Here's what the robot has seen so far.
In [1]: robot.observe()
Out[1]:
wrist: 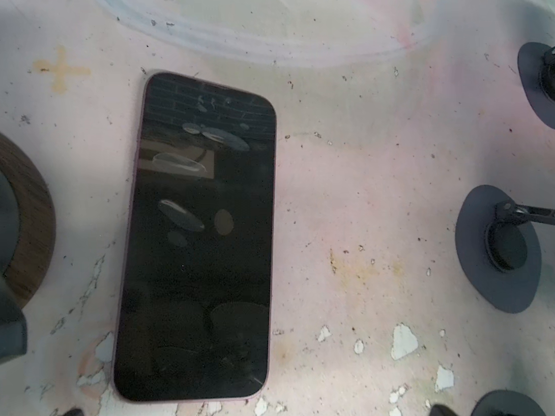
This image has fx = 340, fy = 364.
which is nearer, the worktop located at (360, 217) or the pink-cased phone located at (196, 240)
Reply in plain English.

The pink-cased phone is in front.

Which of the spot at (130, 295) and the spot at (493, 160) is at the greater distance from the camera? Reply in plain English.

The farther one is the spot at (493, 160).

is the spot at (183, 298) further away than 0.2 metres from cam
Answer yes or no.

No.

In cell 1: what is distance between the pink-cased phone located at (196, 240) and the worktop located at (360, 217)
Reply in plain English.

Approximately 0.105 metres.

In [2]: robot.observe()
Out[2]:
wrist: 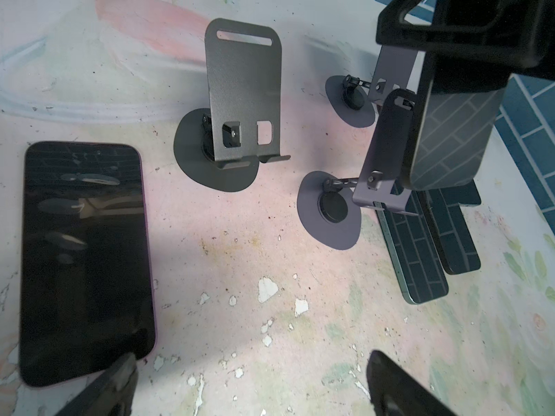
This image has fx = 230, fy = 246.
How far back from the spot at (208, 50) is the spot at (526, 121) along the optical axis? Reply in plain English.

The gap is 0.439 metres.

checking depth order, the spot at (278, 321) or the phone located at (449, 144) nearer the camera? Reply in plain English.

Closer: the phone located at (449, 144)

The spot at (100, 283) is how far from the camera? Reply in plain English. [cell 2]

Somewhere near 0.136 metres.

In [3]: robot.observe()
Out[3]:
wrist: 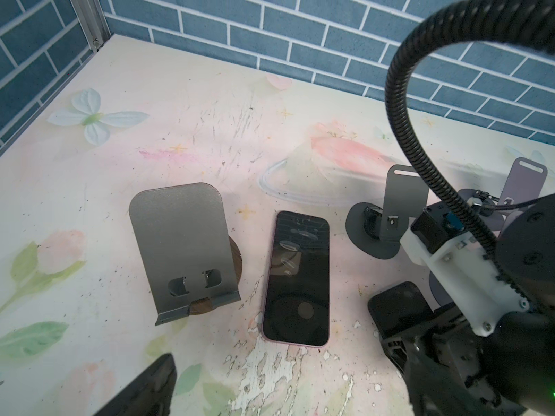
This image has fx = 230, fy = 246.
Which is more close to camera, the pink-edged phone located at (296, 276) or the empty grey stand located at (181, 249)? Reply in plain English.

It looks like the empty grey stand is nearer.

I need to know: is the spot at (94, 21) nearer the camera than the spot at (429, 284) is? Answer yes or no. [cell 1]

Yes.

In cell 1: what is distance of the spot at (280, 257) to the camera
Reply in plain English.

0.189 metres, roughly.

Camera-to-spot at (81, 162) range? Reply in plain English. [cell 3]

Its depth is about 0.316 metres.

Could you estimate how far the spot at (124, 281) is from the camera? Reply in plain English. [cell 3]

Somewhere near 0.242 metres.

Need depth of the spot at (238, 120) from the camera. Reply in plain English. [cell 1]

About 0.187 metres.

